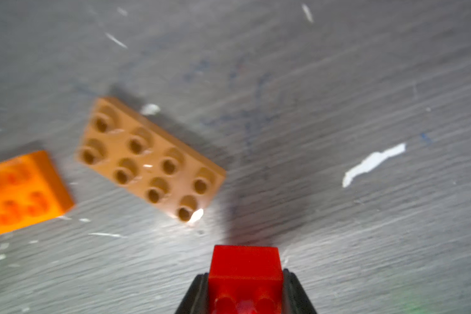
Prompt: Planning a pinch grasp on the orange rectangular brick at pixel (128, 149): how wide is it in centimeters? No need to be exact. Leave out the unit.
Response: 3

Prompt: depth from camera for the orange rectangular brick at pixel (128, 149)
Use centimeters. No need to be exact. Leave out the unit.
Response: 9

